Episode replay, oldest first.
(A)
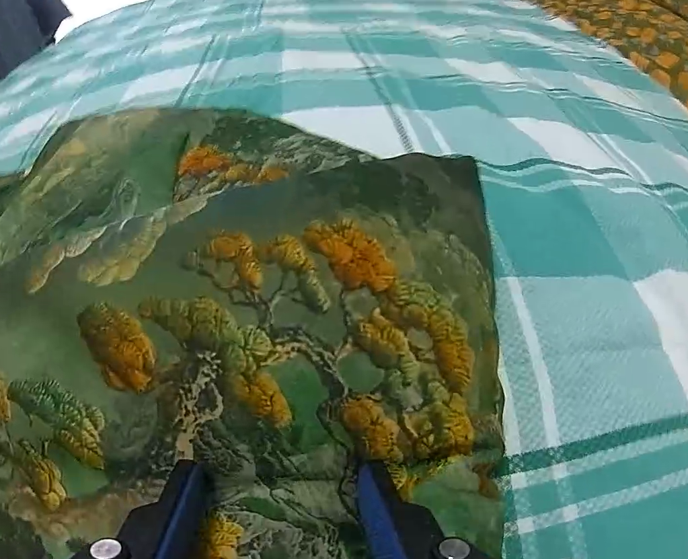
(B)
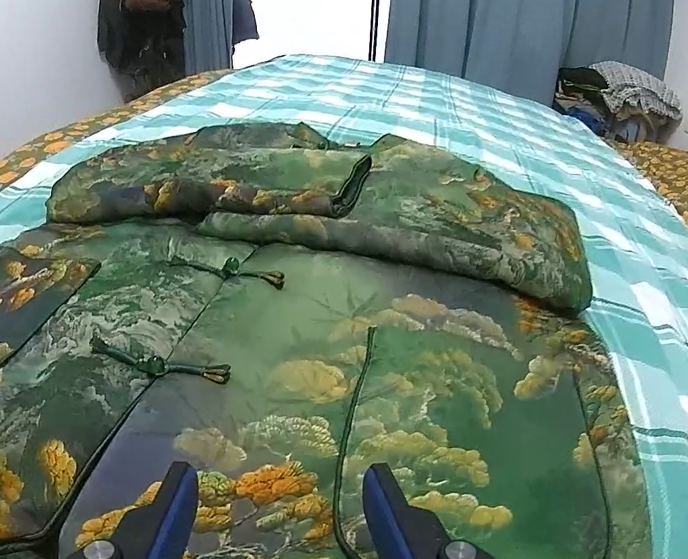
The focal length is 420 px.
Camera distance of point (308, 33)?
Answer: 265.0 centimetres.
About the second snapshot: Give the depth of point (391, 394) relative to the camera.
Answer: 19.8 centimetres.
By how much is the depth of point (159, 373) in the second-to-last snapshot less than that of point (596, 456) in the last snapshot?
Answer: 7.0 centimetres.
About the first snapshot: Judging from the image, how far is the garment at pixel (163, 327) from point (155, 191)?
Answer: 8.3 centimetres.
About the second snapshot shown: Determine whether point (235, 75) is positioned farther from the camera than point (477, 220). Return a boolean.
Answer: True
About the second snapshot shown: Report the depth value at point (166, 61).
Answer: 215.3 centimetres.
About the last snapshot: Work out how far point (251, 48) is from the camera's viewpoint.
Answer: 280.4 centimetres.
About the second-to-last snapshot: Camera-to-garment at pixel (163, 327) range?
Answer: 11.4 centimetres.
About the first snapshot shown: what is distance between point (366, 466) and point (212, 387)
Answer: 4.7 centimetres.
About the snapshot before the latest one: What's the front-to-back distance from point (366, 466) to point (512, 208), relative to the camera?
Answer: 11.3 centimetres.
